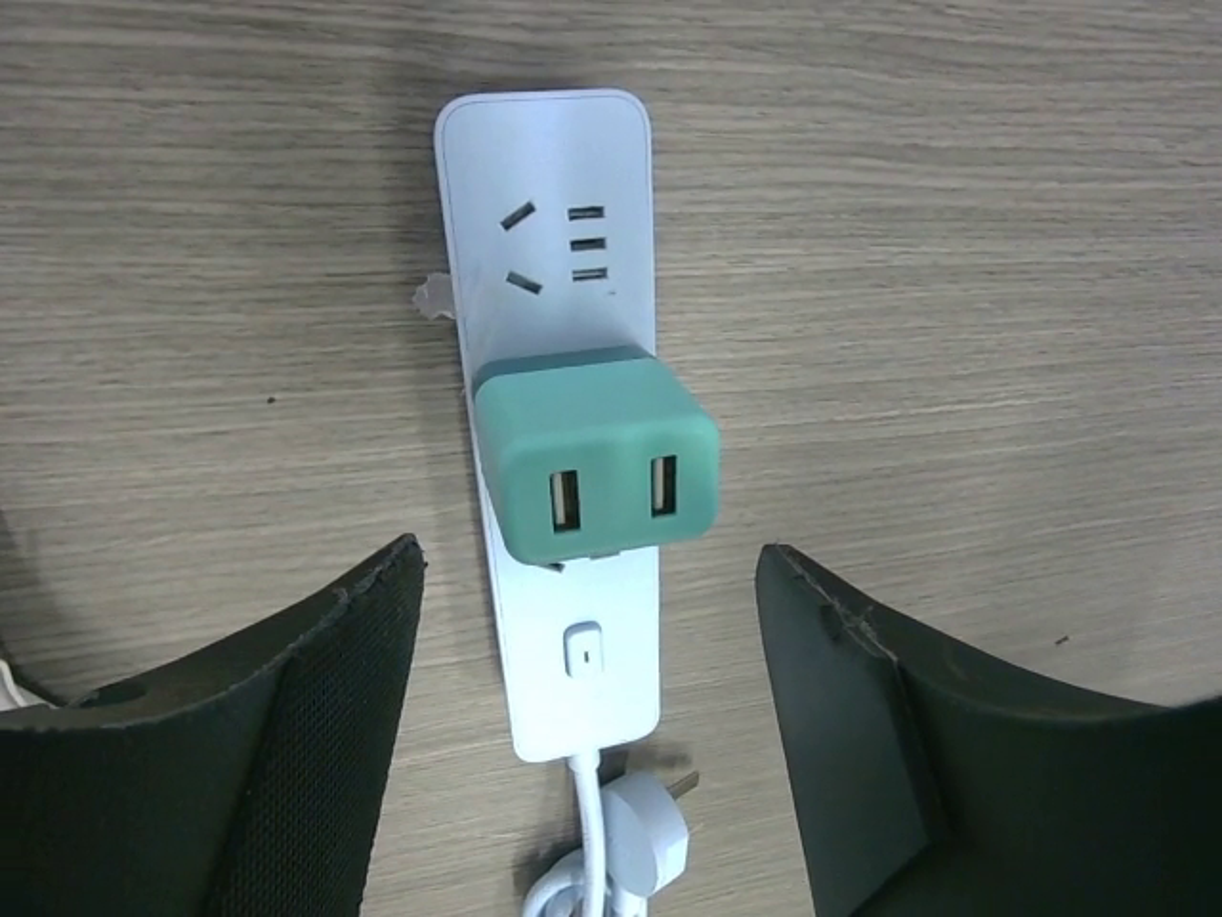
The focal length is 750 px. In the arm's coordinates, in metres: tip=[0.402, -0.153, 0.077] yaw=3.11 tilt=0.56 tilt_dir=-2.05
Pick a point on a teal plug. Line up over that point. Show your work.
Teal plug: pixel (600, 453)
Spot straight below the gripper: (538, 448)
Gap right in the picture ≈ -0.003 m
Gap up in the picture ≈ 0.027 m
Picture right, in the arm's axes = (cos(yaw), sin(yaw)) = (cos(3.11), sin(3.11)) = (-1.000, 0.032)
Picture up, in the arm's axes = (-sin(yaw), cos(yaw)) = (-0.032, -1.000)
Move = gap right × picture right + gap up × picture up = -0.003 × (-1.000, 0.032) + 0.027 × (-0.032, -1.000) = (0.002, -0.027) m
Goal = tip + move = (0.402, -0.153) + (0.002, -0.027) = (0.404, -0.180) m
Distance to move = √(0.002² + (-0.027)²) = 0.027 m
Lined up to begin with (within 0.02 m)? 0.027 ≥ 0.02, so no
